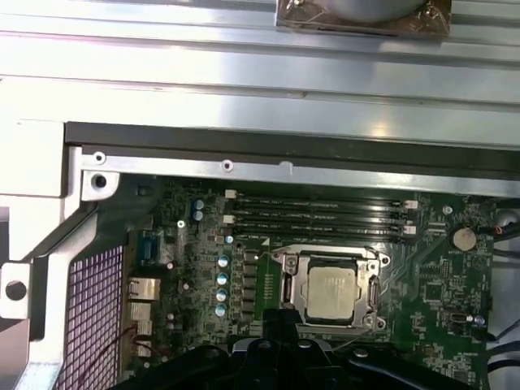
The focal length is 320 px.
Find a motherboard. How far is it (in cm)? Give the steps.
Pixel: (385, 267)
Edge pixels: (128, 275), (489, 289)
Size in pixels = √((489 − 128)² + (289 − 275)²) = 361 px
True size ≈ 31.0 cm
Distance from the camera = focal length × true size / size in pixels = 320 × 31.0 / 361 = 27.5 cm
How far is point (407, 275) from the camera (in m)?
0.28
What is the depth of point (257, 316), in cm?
28.0
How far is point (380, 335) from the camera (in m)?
0.28
